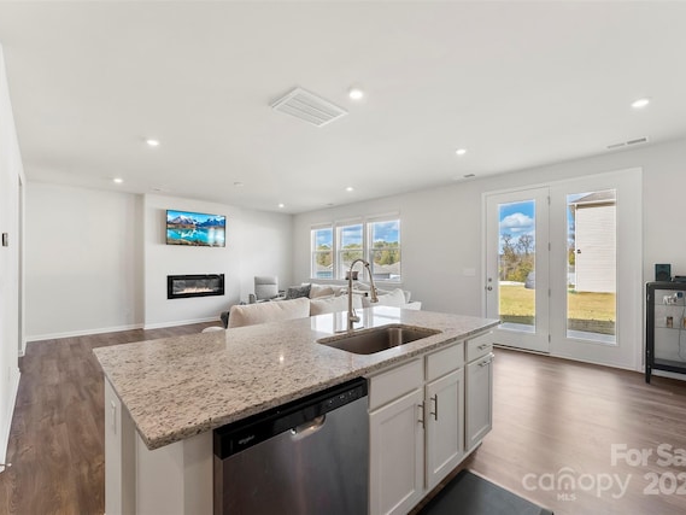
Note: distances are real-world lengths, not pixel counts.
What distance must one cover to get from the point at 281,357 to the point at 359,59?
6.27 ft

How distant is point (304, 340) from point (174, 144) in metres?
3.05

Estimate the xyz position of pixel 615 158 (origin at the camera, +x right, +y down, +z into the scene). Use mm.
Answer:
(3310, -1200, 3806)

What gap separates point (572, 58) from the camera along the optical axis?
2.06 meters

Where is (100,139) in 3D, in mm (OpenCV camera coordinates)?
(-2614, -1276, 3509)

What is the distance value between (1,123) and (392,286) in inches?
217

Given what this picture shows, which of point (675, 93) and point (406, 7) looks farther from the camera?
point (675, 93)

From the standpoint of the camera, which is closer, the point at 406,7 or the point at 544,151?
the point at 406,7

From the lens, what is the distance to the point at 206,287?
7.07m

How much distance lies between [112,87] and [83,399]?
2904mm

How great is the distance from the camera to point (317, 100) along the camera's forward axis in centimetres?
259

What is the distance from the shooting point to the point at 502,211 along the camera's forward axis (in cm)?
480

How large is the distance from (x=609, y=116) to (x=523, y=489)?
3139 millimetres

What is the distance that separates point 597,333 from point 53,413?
232 inches

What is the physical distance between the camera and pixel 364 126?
10.2ft

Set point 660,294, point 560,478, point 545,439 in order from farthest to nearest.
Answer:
1. point 660,294
2. point 545,439
3. point 560,478

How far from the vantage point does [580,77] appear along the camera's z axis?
2.28 meters

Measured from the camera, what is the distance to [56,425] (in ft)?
8.88

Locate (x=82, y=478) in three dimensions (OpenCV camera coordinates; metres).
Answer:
(-1.64, 1.39, 2.05)

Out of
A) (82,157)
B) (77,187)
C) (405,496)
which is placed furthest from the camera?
(77,187)

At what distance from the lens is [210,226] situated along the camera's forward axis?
704cm

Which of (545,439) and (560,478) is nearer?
(560,478)

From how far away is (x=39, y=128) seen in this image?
3.25 meters
